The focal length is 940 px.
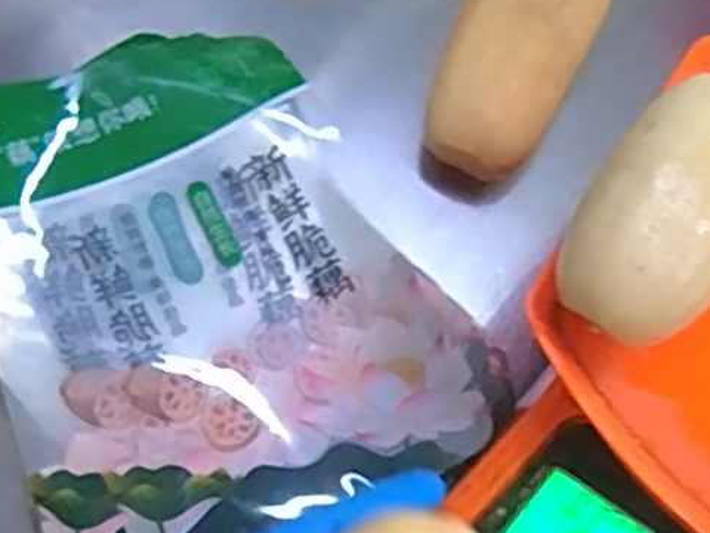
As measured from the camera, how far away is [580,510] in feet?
1.551

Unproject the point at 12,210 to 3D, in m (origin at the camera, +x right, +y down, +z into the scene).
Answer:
(-0.188, -0.031, 0.512)

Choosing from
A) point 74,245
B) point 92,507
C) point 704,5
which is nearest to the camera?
point 92,507

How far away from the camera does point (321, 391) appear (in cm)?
50.6

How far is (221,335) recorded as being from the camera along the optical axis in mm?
512

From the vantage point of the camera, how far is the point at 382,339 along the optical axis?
1.680 ft

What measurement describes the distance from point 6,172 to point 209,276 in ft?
0.419

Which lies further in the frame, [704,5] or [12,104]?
[704,5]

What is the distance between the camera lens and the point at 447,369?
0.494 meters

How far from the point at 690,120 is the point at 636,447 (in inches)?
5.66

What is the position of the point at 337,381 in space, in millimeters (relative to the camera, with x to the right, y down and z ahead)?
(-9, 62, 507)

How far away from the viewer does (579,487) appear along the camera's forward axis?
1.543ft

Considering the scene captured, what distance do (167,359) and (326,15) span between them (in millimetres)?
631

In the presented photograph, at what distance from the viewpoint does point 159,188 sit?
0.536 metres

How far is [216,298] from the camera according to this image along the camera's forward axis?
0.520m

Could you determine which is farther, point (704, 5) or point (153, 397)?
point (704, 5)

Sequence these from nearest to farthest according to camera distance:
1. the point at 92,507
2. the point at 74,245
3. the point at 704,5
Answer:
the point at 92,507 < the point at 74,245 < the point at 704,5

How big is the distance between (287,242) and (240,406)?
9.8 cm

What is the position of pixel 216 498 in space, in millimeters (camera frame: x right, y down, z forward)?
(-72, 120, 483)

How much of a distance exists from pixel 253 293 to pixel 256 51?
15.8cm

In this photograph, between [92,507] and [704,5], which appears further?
[704,5]

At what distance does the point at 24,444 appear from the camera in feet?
1.576

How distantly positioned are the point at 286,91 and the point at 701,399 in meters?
0.287
